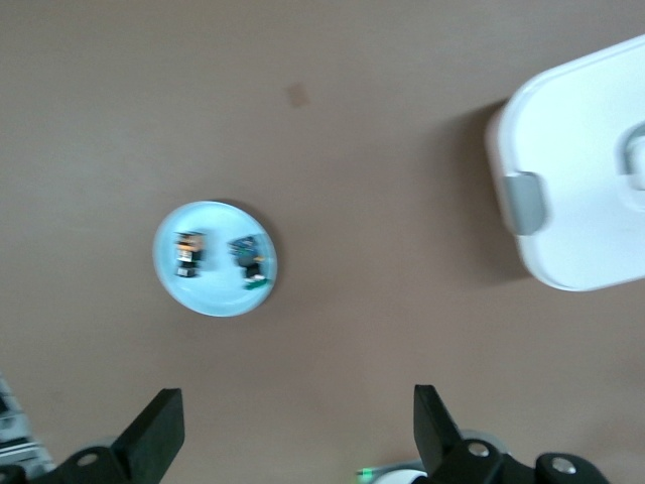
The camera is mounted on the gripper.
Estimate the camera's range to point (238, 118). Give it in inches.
21.4 inches
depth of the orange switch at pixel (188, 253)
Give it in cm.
58.1 centimeters
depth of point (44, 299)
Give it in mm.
655 millimeters
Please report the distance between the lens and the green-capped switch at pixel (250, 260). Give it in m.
0.574 meters
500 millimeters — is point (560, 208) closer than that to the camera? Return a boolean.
true
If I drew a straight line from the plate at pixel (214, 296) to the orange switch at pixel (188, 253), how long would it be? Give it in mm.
86 millimeters
